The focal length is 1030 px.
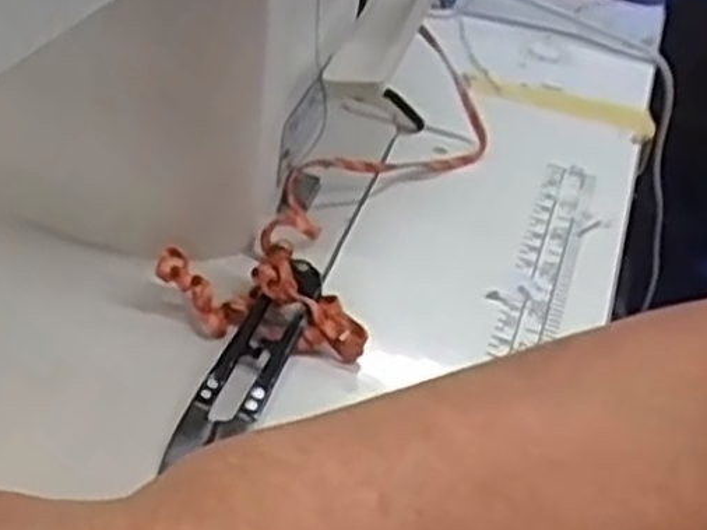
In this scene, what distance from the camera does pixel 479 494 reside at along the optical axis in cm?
25.7

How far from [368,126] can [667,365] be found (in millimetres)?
229

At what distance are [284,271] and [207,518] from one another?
0.466 ft

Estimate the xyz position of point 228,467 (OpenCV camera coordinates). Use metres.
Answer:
(-0.031, 0.050, 0.249)

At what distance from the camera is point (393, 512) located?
247mm

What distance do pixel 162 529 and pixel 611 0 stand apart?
19.01 inches

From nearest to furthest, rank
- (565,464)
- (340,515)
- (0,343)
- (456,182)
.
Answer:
(340,515) < (565,464) < (0,343) < (456,182)

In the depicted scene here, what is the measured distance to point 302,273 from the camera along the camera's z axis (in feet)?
1.212

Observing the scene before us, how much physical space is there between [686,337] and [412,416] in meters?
0.093

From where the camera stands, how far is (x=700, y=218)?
47.19 inches

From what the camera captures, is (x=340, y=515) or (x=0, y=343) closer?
(x=340, y=515)

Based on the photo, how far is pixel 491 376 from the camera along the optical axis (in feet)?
0.972

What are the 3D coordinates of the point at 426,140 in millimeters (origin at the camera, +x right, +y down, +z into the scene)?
(33, -56, 478)

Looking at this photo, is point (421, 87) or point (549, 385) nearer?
point (549, 385)

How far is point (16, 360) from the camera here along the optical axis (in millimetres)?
354

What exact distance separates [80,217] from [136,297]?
1.50 inches

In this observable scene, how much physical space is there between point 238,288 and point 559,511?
16.2cm

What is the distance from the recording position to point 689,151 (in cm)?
104.1

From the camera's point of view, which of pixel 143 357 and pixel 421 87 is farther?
pixel 421 87

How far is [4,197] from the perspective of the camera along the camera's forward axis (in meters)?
0.389

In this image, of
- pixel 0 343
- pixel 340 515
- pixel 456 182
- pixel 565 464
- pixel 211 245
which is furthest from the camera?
pixel 456 182

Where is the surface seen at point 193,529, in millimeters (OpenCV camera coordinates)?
(-37, 61, 234)

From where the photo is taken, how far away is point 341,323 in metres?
0.358
